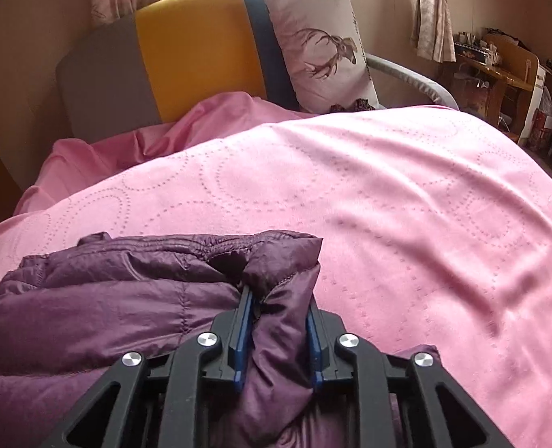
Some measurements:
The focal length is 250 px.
How far back from the lens is the spot at pixel (x=453, y=347)?
[A] 116 mm [B] 167 mm
[A] 116 mm
In three-dimensional space, how far apart are the spot at pixel (x=67, y=274) and the spot at pixel (x=453, y=347)?
[A] 128 mm [B] 274 mm
[B] 274 mm
distance the spot at pixel (x=437, y=413) and the spot at pixel (x=245, y=431)
[A] 14 mm [B] 40 mm [C] 69 mm [D] 23 mm
[C] 69 mm
How much extra depth does the spot at pixel (x=245, y=431) have over the spot at pixel (x=437, y=413)?
31 mm
What distance is the spot at pixel (x=197, y=168) from the camera at?
[A] 787 mm [B] 552 mm [C] 271 mm [D] 387 mm
[C] 271 mm
Work out how far the spot at pixel (x=391, y=122) is from the camera's viewpoint.
[A] 593 mm [B] 289 mm [C] 141 mm [D] 1218 mm
[B] 289 mm
From this vantage point, how far off is the spot at pixel (x=67, y=274)?
[A] 78 mm [B] 137 mm
[B] 137 mm
